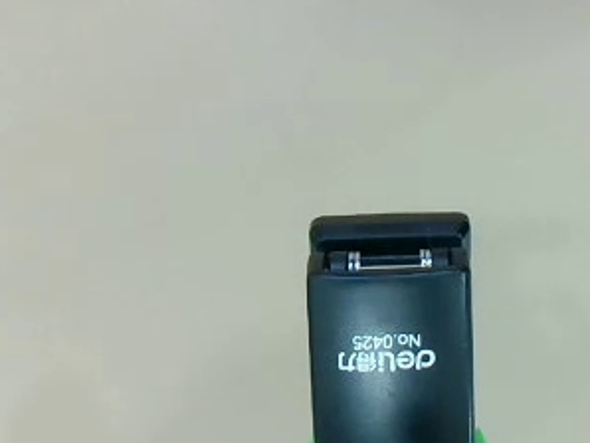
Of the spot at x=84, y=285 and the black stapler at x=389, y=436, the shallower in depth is the black stapler at x=389, y=436.
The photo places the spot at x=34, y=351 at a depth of 0.40 meters.
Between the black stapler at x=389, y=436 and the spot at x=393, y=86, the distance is 0.27 meters.
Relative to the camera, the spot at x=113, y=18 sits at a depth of 0.36 meters.
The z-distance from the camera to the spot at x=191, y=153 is 0.37 meters.
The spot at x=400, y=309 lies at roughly 0.11 meters from the camera.
